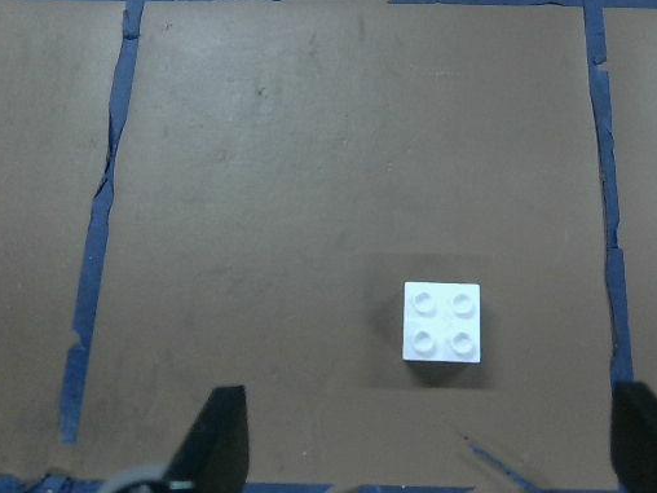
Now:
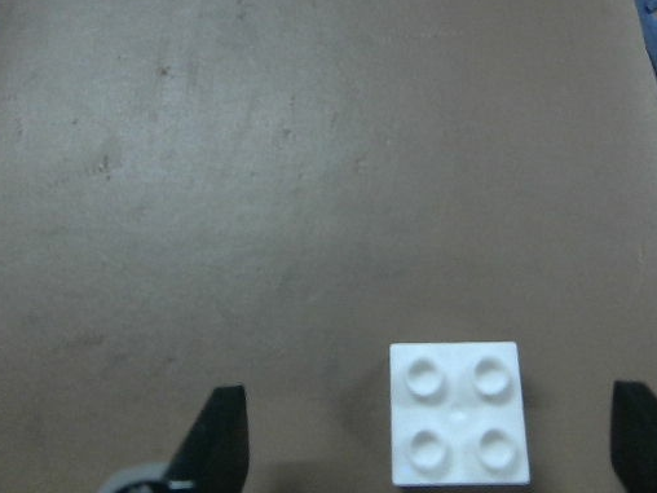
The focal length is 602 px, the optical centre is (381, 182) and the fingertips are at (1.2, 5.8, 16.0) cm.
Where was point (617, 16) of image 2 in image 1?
[572, 66]
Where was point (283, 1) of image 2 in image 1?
[341, 43]
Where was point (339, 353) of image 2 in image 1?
[373, 285]
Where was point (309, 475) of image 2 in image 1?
[353, 355]
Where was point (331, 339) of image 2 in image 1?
[368, 276]
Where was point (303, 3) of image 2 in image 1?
[355, 45]
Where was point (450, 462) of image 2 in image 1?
[436, 348]
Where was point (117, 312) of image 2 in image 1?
[235, 253]
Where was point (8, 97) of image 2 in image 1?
[155, 106]
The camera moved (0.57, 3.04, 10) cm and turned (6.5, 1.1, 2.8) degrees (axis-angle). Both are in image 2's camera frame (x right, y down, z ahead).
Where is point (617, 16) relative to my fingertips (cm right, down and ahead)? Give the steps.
Match in image 1: (572, 66)
Lens distortion: small
Without the rotation = (572, 66) rotated by (-6.5, -1.1, -2.8) degrees = (552, 127)
Shift in y = 127 - 16 = 111 px
Pixels from centre = 127 - 182 = -55 px
Depth = (focal length * move down - pixels from centre * move ahead) / shift = (602 * 3.04 - (-55) * 10) / 111 = (1830.08 - (-550)) / 111 = 2380.08 / 111 = 21.4 cm
Right of the camera = (x - centre x) * depth / focal length = (617 - 381) * 21.4 / 602 = 8.4 cm
Down from the camera = (y - centre y) * depth / focal length = (16 - 182) * 21.4 / 602 = -5.9 cm
From the fingertips = (right, down, depth) - fingertips = (8.4, -5.9, 21.4) - (1.2, 5.8, 16.0) = (7.2, -11.7, 5.4) cm
Between the fingers? no
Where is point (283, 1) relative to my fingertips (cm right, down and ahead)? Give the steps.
Match in image 1: (341, 43)
Lens distortion: small
Without the rotation = (341, 43) rotated by (-6.5, -1.1, -2.8) degrees = (325, 116)
Shift in y = 116 - 1 = 115 px
Pixels from centre = 116 - 182 = -66 px
Depth = (focal length * move down - pixels from centre * move ahead) / shift = (602 * 3.04 - (-66) * 10) / 115 = (1830.08 - (-660)) / 115 = 2490.08 / 115 = 21.7 cm
Right of the camera = (x - centre x) * depth / focal length = (283 - 381) * 21.7 / 602 = -3.5 cm
Down from the camera = (y - centre y) * depth / focal length = (1 - 182) * 21.7 / 602 = -6.5 cm
From the fingertips = (right, down, depth) - fingertips = (-3.5, -6.5, 21.7) - (1.2, 5.8, 16.0) = (-4.7, -12.3, 5.7) cm
Between the fingers? no
